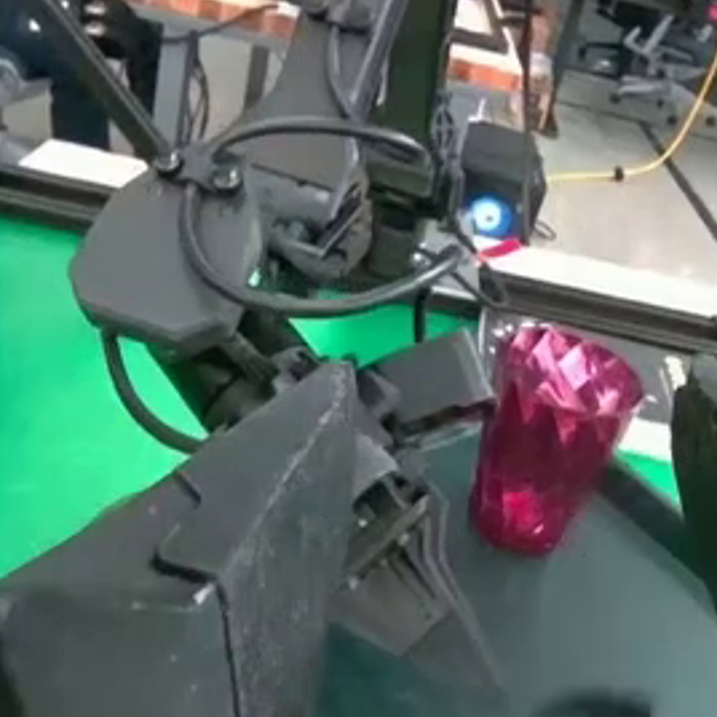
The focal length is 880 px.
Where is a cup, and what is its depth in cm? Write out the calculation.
Pixel: (555, 437)
Endpoints: (537, 555), (576, 336)
Size in the image = sqrt((576 - 537)^2 + (555 - 336)^2) = 222 px
Real size ≈ 12.7 cm
Depth = focal length * real size / size in the image = 880 * 12.7 / 222 = 50.3 cm
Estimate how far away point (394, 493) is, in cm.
30.8
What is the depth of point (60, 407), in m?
0.525
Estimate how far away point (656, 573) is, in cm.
51.3
